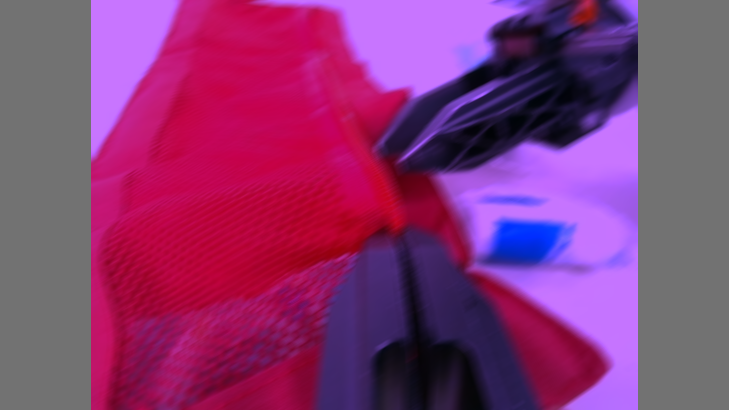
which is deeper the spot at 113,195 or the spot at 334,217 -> the spot at 113,195
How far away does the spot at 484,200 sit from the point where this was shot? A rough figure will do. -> 0.17 m
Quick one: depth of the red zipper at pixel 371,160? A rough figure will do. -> 0.11 m
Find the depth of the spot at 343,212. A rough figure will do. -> 0.10 m
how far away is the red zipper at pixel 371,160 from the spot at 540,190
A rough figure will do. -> 0.17 m
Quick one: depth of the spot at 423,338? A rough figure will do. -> 0.06 m
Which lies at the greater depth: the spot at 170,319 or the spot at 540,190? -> the spot at 540,190
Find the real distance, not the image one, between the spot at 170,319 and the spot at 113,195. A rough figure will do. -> 0.07 m
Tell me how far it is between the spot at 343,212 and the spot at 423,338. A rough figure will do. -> 0.05 m
